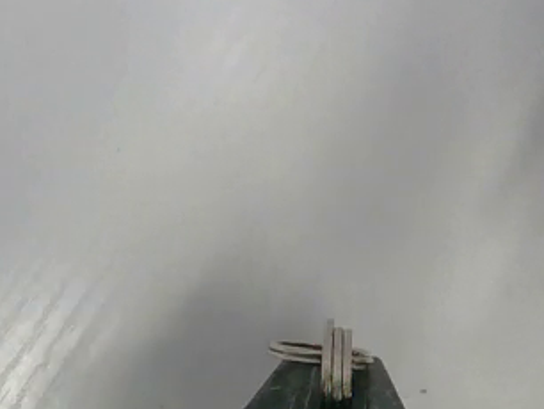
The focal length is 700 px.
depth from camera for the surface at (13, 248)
0.169 m
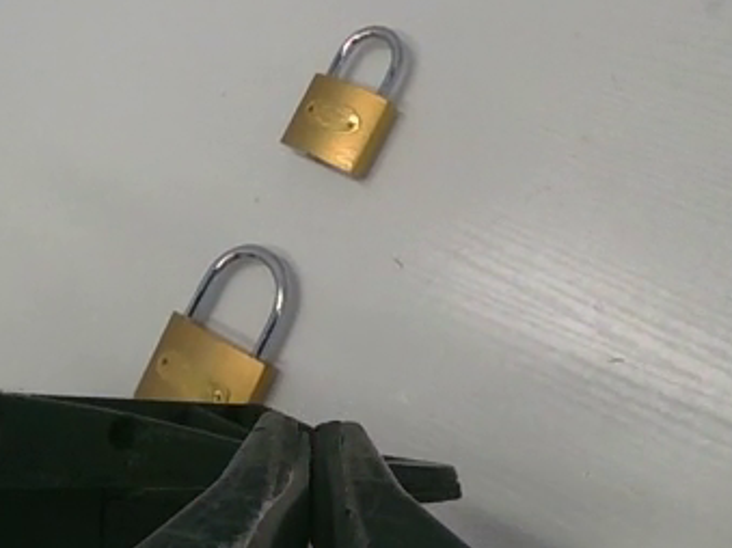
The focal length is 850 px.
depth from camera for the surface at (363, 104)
0.407 m
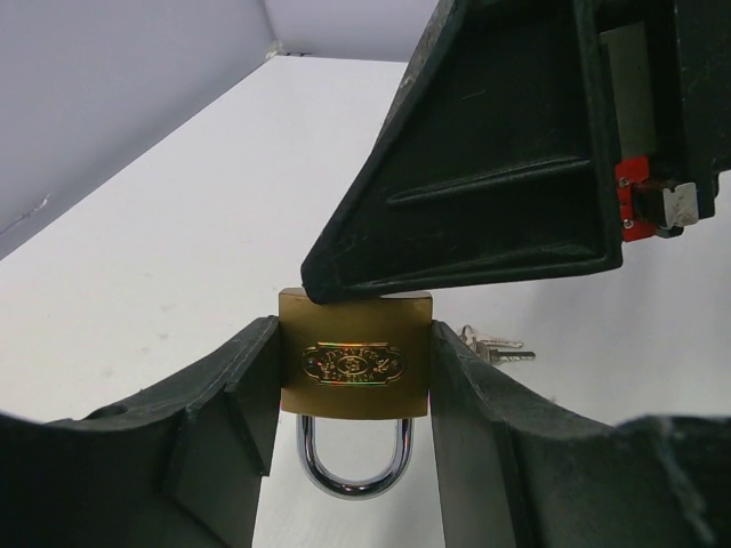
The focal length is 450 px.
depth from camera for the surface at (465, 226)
0.115 m
